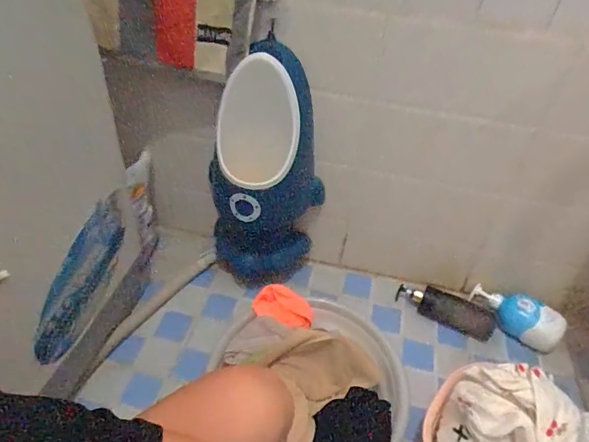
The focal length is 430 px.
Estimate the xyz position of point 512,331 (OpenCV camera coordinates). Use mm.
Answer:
(495, 250, 966)

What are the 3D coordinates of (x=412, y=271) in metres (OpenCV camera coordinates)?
(0.297, 0.127, 1.079)

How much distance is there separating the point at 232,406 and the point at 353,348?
350 millimetres

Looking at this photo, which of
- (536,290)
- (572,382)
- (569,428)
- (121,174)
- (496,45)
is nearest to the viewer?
(569,428)

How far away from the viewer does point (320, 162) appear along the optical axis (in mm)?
970

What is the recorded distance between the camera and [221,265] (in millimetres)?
1133

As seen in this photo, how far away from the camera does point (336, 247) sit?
1.099 m

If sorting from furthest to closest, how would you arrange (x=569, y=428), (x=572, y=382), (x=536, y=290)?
1. (x=536, y=290)
2. (x=572, y=382)
3. (x=569, y=428)

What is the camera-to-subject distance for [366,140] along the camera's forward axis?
0.906 meters

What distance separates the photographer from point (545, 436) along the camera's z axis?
0.615 m

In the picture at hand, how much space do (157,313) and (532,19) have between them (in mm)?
949

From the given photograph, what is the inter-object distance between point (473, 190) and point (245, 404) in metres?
0.704

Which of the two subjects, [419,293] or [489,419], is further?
[419,293]

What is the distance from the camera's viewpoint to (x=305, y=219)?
1072 millimetres

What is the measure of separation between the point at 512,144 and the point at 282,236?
56.4 centimetres

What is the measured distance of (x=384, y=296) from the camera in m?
1.045

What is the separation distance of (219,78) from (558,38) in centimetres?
58.4

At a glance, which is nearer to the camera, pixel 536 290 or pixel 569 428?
pixel 569 428

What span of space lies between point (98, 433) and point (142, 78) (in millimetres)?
732

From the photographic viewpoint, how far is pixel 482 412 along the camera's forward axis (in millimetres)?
665

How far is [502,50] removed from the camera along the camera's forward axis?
28.13 inches

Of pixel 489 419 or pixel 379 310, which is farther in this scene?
pixel 379 310

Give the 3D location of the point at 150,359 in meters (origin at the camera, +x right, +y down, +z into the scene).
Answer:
(-0.308, 0.297, 0.912)
